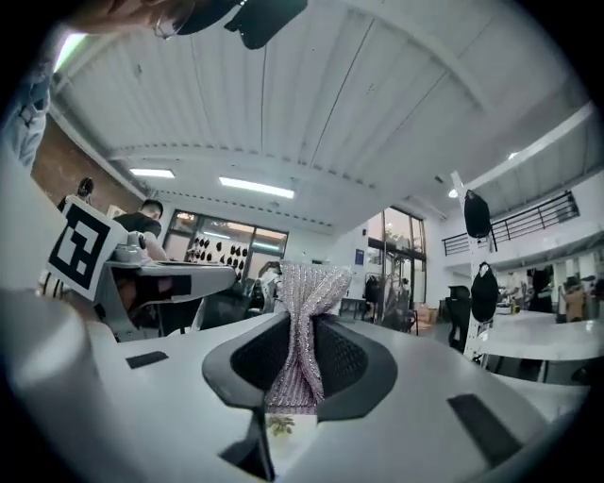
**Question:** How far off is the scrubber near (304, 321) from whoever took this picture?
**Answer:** 98 mm

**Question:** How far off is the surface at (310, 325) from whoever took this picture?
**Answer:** 98 mm

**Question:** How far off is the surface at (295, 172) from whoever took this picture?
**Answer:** 1942 mm

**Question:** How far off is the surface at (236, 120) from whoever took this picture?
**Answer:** 1303 mm

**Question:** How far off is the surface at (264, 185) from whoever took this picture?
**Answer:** 1983 mm

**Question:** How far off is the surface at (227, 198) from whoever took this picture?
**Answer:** 3160 mm

